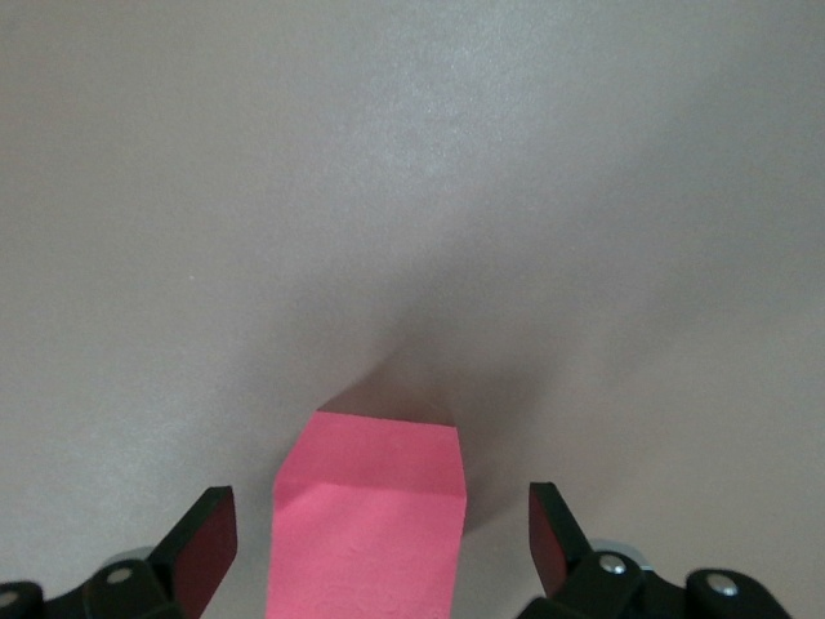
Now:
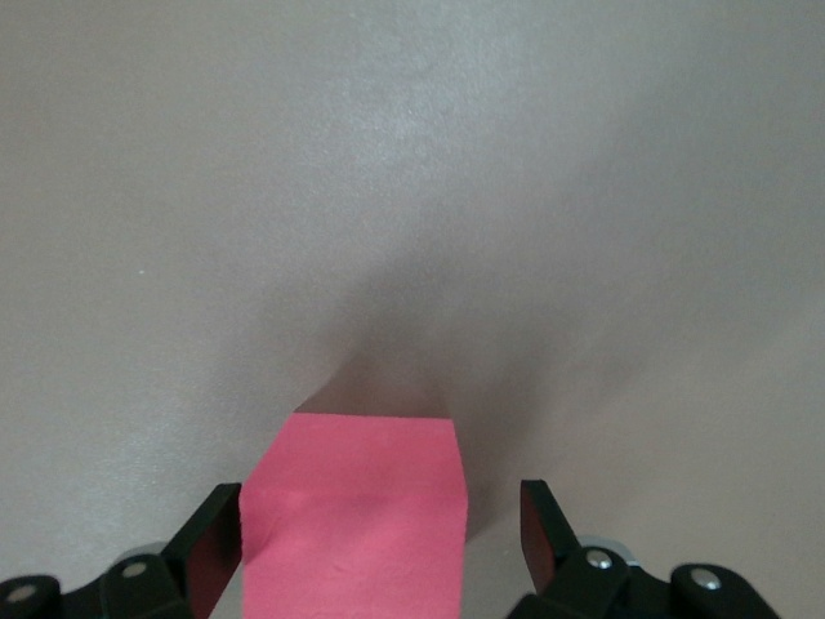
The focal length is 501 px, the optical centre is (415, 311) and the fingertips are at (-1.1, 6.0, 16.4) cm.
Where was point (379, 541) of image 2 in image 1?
[388, 528]
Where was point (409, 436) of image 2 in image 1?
[419, 438]
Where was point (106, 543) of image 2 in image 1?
[142, 512]
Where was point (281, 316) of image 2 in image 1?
[311, 323]
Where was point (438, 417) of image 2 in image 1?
[445, 423]
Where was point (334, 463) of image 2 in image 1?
[354, 460]
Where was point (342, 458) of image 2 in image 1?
[361, 455]
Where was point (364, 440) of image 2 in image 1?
[379, 440]
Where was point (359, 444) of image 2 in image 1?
[374, 443]
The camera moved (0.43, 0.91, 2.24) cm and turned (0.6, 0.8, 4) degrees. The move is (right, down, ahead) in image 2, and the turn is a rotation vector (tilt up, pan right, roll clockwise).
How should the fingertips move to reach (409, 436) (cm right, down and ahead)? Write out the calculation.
Match in image 1: (419, 438)
Lens distortion: small, but the parallax is too slight for a reliable depth
Depth by eye ~ 16.9 cm
Right of the camera = (x - centre x) * depth / focal length = (409 - 415) * 16.9 / 501 = -0.2 cm
Down from the camera = (y - centre y) * depth / focal length = (436 - 311) * 16.9 / 501 = 4.2 cm
From the fingertips = (right, down, depth) - fingertips = (-0.2, 4.2, 16.9) - (-1.1, 6.0, 16.4) = (0.9, -1.8, 0.5) cm
Would closing now pinch that exact spot? maybe
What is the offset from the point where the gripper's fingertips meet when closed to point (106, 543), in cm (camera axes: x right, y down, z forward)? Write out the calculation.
Match in image 1: (142, 512)
Lens distortion: small
With the camera's turn undone = (142, 512) rotated by (-0.6, -0.8, -4) degrees = (147, 539)
Disparity in x = 147 - 106 = 41 px
Pixels from centre = 147 - 415 = -268 px
Depth = (focal length * move right - pixels from centre * move ahead) / disparity = (501 * 0.43 - (-268) * 2.24) / 41 = (215.43 - (-600.32)) / 41 = 815.75 / 41 = 19.9 cm
Right of the camera ~ -12.5 cm
Down from the camera ~ 9.3 cm
From the fingertips = (right, down, depth) - fingertips = (-12.5, 9.3, 19.9) - (-1.1, 6.0, 16.4) = (-11.4, 3.3, 3.5) cm
Would closing now pinch that exact spot? no
